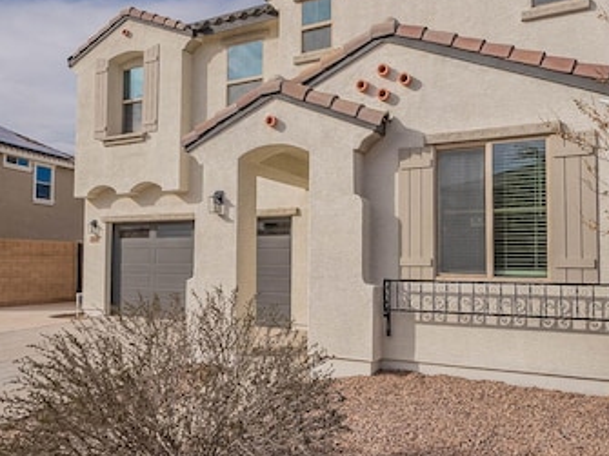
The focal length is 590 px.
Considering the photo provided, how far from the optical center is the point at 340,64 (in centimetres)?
906

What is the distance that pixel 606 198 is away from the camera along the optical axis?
282 inches

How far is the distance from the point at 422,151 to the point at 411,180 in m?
0.44

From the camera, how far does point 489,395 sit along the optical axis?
23.6 ft

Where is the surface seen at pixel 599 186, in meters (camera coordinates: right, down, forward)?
(3.59, -0.53, 7.25)

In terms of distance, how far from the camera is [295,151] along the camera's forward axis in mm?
9387

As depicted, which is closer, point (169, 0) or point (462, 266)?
point (462, 266)

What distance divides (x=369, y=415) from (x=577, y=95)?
4.69m

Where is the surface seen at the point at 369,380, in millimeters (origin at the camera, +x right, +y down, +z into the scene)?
(854, 1984, 7918)

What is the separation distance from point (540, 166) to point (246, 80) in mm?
7050

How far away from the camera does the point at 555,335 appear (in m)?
7.51

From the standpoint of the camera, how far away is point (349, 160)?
836 cm

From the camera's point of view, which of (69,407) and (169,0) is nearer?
(69,407)

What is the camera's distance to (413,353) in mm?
8269

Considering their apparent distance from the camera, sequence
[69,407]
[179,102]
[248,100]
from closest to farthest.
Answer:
1. [69,407]
2. [248,100]
3. [179,102]

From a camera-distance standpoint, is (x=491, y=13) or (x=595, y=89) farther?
(x=491, y=13)

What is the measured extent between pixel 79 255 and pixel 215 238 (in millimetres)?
12025

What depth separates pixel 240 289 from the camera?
9181 millimetres

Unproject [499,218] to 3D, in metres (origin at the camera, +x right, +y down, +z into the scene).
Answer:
(2.60, -0.14, 7.95)

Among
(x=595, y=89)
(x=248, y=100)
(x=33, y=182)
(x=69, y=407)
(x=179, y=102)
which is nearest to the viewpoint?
(x=69, y=407)

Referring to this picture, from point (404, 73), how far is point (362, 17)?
3085 millimetres

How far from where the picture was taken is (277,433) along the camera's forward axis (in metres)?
3.75

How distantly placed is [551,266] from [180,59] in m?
9.20
